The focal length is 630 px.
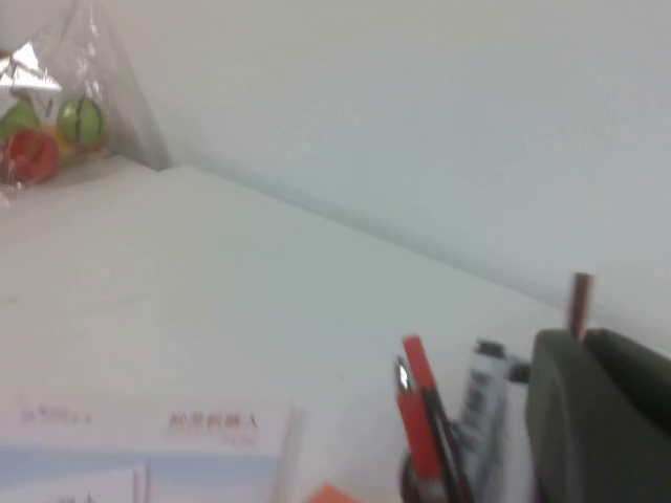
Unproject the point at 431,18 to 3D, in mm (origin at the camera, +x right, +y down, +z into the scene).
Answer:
(88, -204, 540)

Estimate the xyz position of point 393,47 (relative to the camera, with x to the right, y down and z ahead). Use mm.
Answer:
(61, -193, 580)

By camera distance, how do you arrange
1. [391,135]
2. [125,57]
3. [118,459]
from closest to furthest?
[118,459] → [391,135] → [125,57]

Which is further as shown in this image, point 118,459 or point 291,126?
point 291,126

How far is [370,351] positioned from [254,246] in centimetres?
25.0

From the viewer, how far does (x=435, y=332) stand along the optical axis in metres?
0.555

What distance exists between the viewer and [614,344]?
10.6cm

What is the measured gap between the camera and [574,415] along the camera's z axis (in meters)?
0.085

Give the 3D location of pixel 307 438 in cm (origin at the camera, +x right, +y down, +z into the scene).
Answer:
(-1.3, 12.3, 43.3)

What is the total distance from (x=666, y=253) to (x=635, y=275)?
3.3 centimetres

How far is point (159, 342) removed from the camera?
545mm

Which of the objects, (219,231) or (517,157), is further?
(219,231)

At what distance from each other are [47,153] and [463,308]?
0.659 m

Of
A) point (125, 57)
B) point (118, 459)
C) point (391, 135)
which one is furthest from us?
point (125, 57)

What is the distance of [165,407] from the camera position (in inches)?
18.28

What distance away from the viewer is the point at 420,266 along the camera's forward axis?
26.73 inches

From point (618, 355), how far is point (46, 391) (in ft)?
1.533

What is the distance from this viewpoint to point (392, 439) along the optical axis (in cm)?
43.0

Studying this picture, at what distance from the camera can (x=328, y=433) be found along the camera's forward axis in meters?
0.439

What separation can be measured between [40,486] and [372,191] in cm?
42.5

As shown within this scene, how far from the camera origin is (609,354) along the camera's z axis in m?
0.102

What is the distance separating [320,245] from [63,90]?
0.512 meters

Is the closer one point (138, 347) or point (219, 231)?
point (138, 347)
